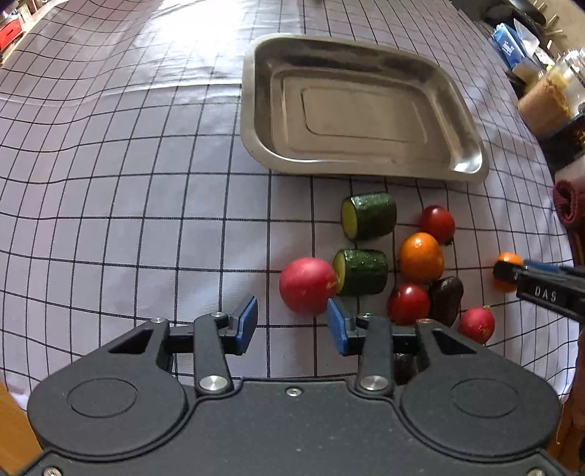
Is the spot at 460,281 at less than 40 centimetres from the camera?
yes
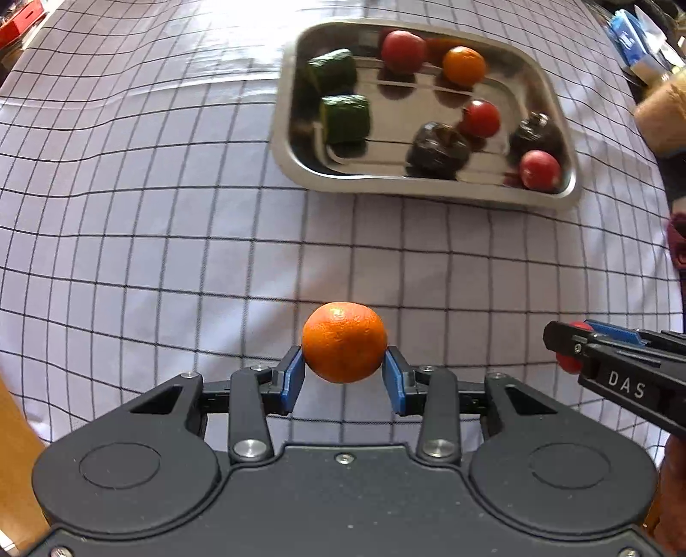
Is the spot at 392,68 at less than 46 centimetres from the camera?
yes
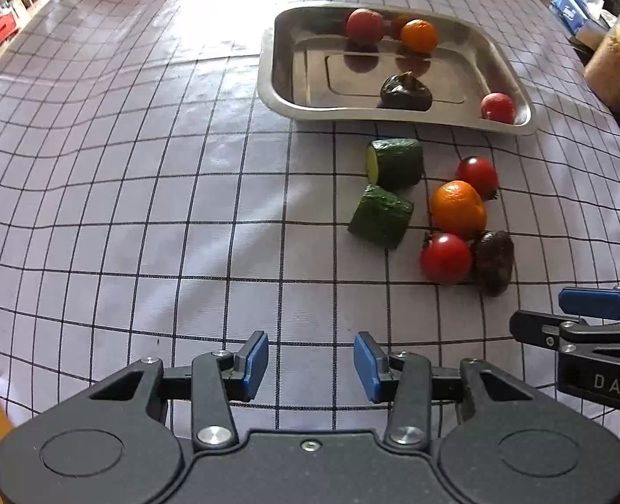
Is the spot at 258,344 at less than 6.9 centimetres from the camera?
no
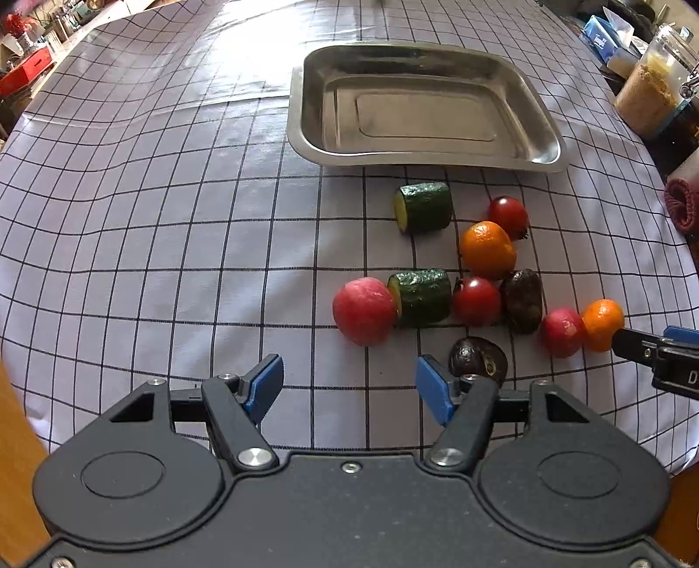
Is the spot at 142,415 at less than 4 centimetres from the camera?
no
